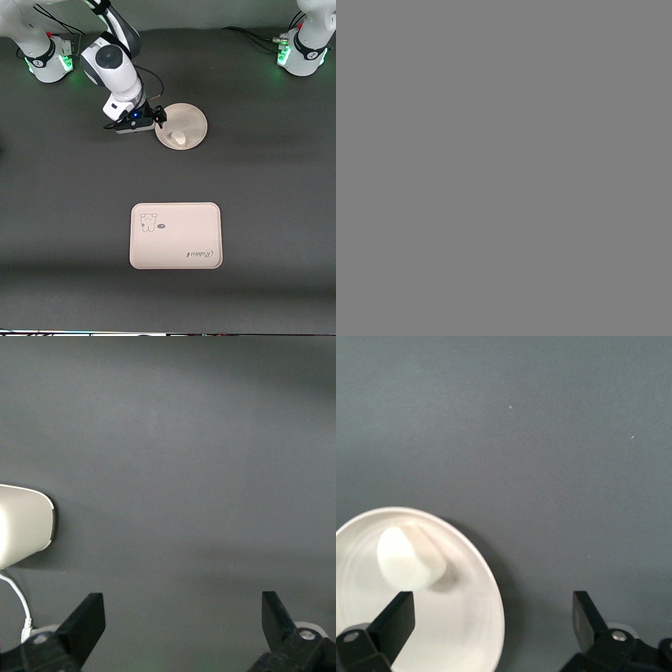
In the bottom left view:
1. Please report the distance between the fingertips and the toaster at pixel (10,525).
about 423 millimetres
